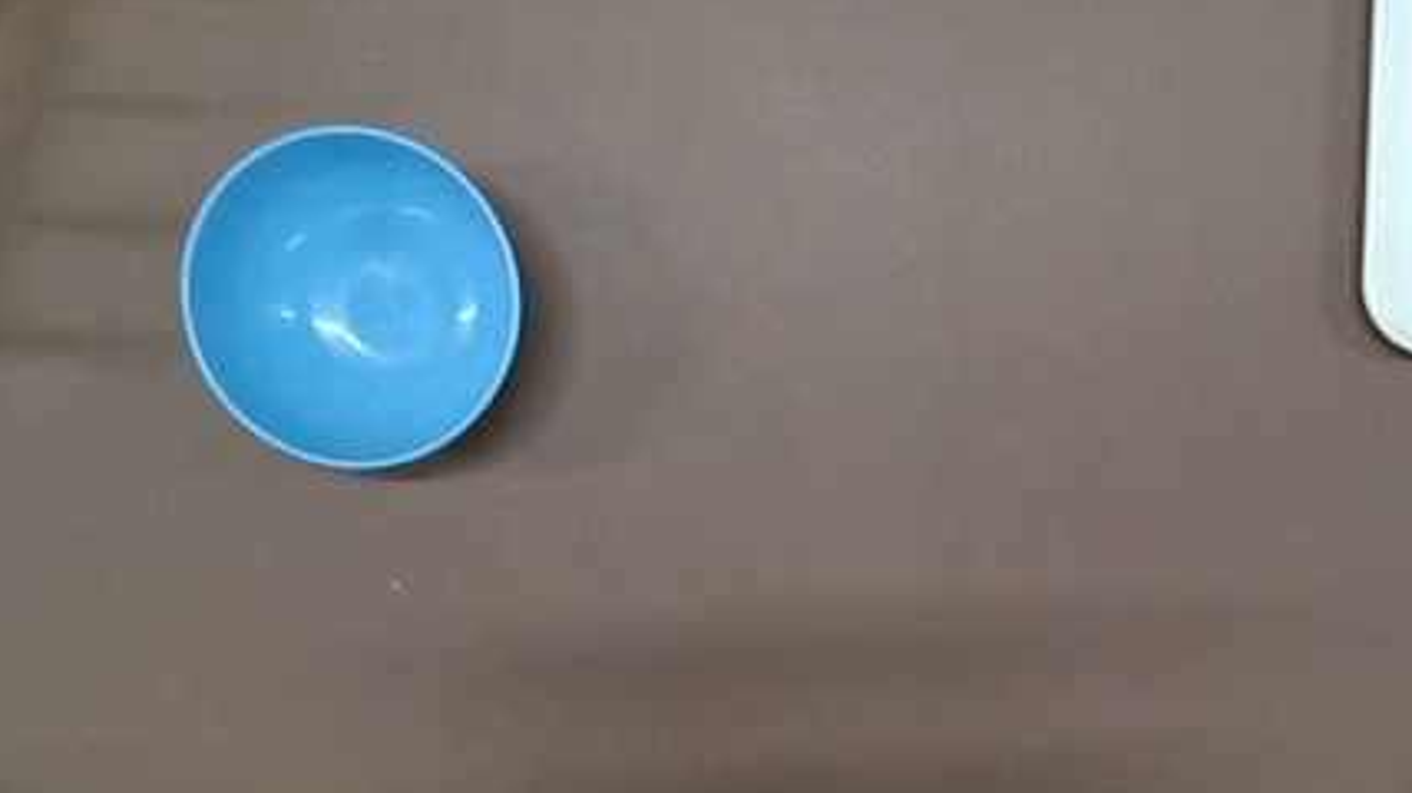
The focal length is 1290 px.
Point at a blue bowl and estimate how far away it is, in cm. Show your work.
Location: (348, 269)
Edges: (352, 127), (352, 467)
Span in the image = 467 - 127 = 340 px
Physical span ≈ 13.4 cm
Depth = focal length · physical span / span in the image = 1290 · 13.4 / 340 = 50.8 cm
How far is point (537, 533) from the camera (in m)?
0.568
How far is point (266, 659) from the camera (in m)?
0.575
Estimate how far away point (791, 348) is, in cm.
55.9
